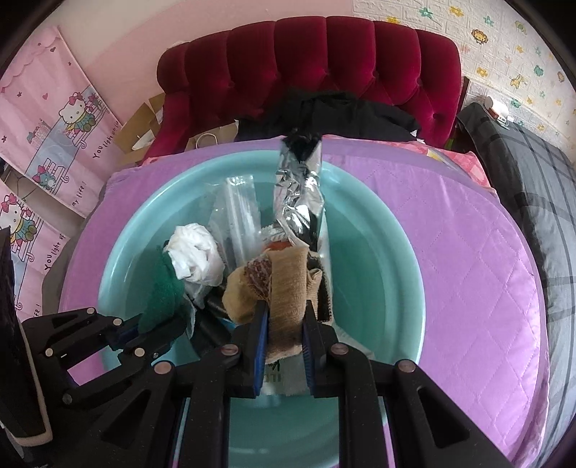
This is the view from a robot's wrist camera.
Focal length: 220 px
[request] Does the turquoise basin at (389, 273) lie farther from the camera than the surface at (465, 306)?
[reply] no
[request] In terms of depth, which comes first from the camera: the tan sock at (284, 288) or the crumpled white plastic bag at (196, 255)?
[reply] The tan sock.
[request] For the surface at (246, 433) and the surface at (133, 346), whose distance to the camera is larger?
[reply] The surface at (246, 433) is the farther one.
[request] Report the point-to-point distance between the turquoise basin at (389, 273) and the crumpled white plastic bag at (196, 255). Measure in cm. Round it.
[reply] About 13cm.
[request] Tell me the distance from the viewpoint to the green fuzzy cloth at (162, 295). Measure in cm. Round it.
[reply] It's roughly 13cm from the lens.
